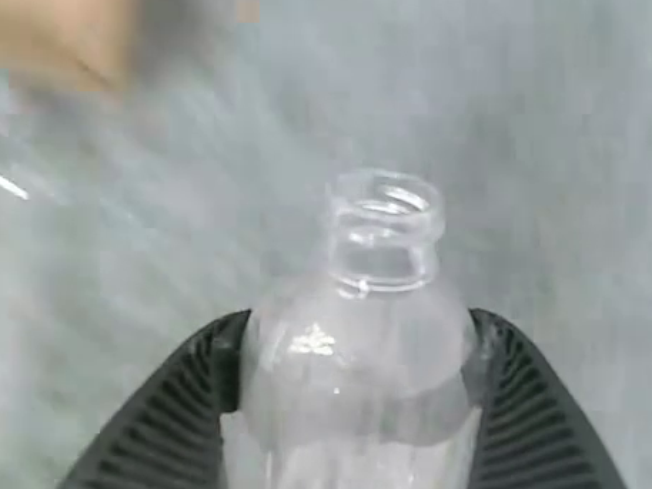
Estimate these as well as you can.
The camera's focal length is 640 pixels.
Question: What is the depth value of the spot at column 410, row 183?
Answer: About 24.2 centimetres.

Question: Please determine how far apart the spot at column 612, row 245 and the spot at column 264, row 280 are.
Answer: About 14.3 centimetres.

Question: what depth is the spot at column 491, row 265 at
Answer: About 25.0 centimetres.

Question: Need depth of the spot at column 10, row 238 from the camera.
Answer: About 22.4 centimetres.

